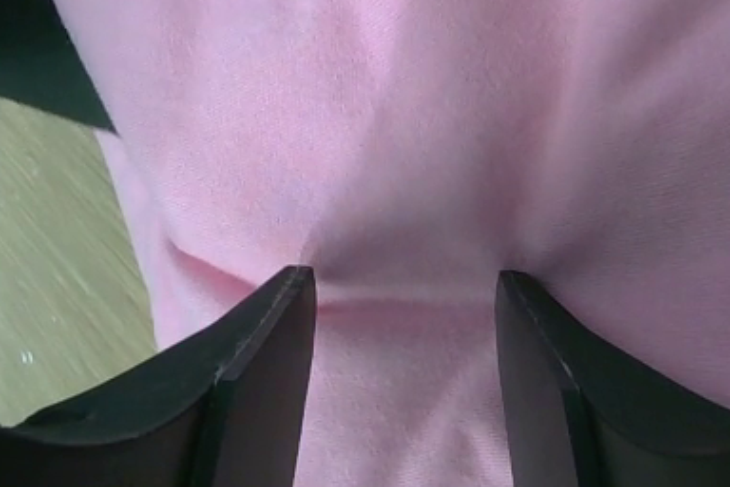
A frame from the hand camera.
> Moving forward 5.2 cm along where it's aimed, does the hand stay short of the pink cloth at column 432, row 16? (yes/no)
No.
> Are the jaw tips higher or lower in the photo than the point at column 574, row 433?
Higher.
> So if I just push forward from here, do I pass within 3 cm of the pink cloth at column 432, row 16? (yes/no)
No.
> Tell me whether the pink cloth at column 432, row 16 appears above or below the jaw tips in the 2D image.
Above.
